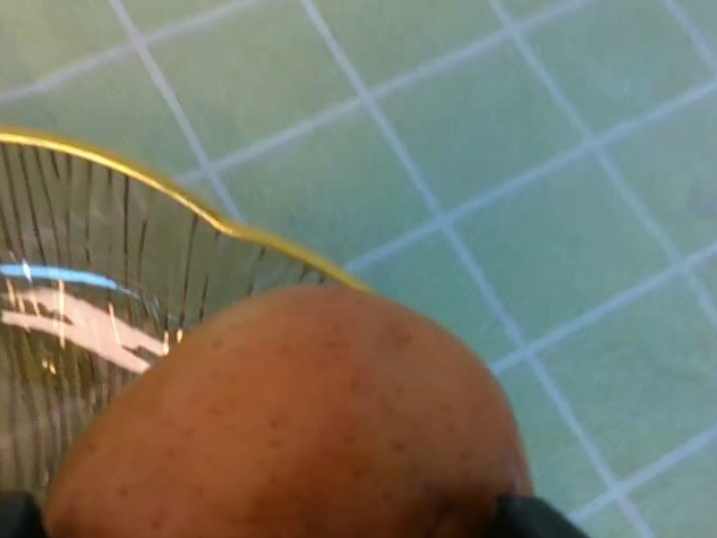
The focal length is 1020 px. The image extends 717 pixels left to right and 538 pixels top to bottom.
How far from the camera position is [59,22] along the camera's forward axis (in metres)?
0.27

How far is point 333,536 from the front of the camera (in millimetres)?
94

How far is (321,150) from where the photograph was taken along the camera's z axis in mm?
276

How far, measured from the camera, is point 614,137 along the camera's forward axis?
0.30 m

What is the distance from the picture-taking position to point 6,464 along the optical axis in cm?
21.9

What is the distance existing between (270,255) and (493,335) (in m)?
0.08

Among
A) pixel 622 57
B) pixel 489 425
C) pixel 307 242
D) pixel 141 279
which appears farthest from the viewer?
pixel 622 57

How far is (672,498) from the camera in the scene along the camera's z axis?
0.873ft

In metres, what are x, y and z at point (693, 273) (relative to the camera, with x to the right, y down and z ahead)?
(0.091, 0.002, 0.292)

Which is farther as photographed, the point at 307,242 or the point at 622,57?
the point at 622,57

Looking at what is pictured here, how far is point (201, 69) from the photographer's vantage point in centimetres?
27.5

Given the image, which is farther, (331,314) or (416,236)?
(416,236)

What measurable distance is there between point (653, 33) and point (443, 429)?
0.801ft

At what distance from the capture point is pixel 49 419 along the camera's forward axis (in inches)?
8.80

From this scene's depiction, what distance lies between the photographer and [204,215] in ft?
0.71

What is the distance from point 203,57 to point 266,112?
0.02 m

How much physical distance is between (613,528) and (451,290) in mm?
71

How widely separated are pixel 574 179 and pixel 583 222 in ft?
0.04

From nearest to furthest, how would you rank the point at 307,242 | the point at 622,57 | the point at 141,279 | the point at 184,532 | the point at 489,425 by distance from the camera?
1. the point at 184,532
2. the point at 489,425
3. the point at 141,279
4. the point at 307,242
5. the point at 622,57

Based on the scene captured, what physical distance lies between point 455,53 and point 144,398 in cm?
21.2

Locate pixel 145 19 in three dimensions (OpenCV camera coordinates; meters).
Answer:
(-0.057, -0.067, 0.275)

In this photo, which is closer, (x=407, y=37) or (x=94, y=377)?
(x=94, y=377)

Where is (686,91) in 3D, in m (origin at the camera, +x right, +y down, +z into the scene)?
(0.095, -0.052, 0.316)
